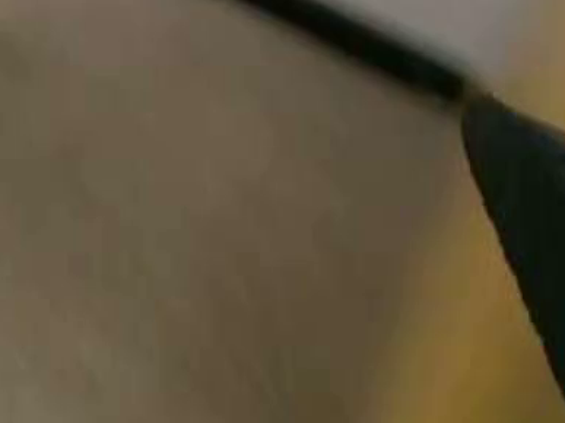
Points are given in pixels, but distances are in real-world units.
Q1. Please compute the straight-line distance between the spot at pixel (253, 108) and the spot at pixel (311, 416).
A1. 32 cm

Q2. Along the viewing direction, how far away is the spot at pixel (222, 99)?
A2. 82 cm

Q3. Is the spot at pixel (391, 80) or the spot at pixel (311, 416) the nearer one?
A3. the spot at pixel (311, 416)

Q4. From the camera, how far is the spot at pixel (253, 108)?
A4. 83 cm

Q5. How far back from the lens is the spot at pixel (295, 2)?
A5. 95 cm

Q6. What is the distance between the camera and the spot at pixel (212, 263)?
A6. 66 cm

